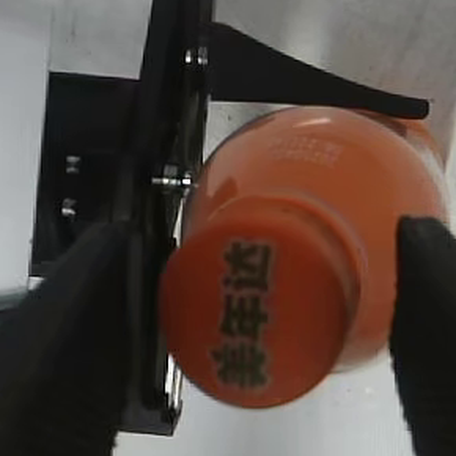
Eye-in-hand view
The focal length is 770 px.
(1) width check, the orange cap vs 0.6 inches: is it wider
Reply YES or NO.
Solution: YES
